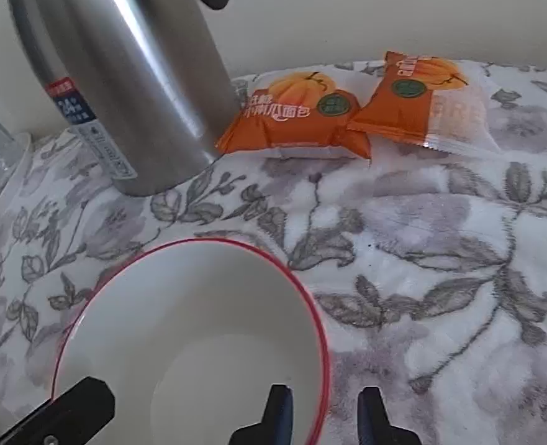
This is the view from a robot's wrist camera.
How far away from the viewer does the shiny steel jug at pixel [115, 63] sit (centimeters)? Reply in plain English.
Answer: I'd say 21.3 centimetres.
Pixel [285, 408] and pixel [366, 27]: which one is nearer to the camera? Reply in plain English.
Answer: It looks like pixel [285, 408] is nearer.
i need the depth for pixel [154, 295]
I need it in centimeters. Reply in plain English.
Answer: Approximately 16.3 centimetres.
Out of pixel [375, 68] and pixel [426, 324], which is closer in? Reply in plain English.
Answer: Pixel [426, 324], I think.
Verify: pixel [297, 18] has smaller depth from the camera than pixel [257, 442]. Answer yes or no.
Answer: No.
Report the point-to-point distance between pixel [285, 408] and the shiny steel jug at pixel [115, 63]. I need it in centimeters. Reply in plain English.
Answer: Approximately 21.9 centimetres.
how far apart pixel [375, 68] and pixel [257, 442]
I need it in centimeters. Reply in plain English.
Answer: It's about 31.3 centimetres.
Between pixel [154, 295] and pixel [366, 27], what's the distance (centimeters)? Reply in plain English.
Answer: 30.7 centimetres
